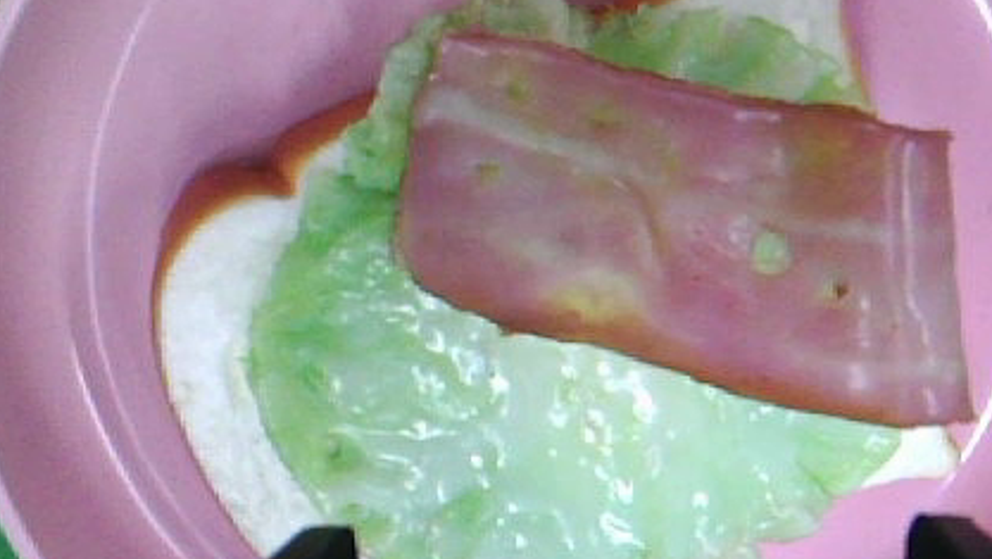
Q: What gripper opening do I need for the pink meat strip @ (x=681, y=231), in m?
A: 0.042
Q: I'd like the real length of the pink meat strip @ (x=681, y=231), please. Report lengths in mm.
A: 86
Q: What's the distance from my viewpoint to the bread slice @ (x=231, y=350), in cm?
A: 19.6
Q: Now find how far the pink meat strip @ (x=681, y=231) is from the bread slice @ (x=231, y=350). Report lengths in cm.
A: 7.9
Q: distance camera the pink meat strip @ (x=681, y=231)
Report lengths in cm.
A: 17.4
